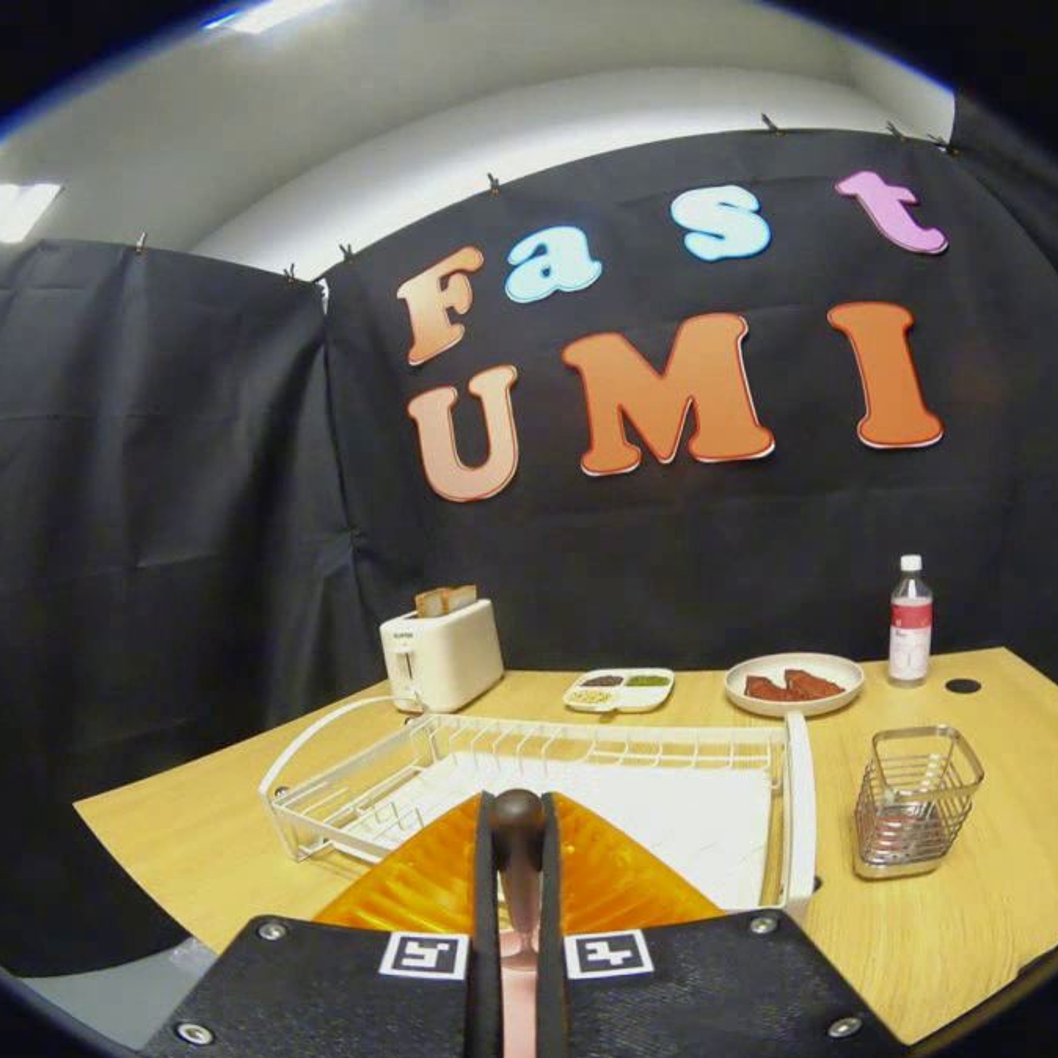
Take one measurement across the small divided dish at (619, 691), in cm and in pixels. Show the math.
Real span ≈ 15.5 cm
Edge pixels: (565, 691), (671, 691)
Span in pixels = 671 - 565 = 106 px
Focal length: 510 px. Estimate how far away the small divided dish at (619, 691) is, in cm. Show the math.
Distance from the camera = focal length * real span / span in pixels = 510 * 15.5 / 106 = 74.6 cm
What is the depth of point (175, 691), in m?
0.90
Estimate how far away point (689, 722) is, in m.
0.60
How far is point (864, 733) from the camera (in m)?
0.45
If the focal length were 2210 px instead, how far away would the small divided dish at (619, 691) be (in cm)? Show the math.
Distance from the camera = focal length * real span / span in pixels = 2210 * 15.5 / 106 = 323.2 cm
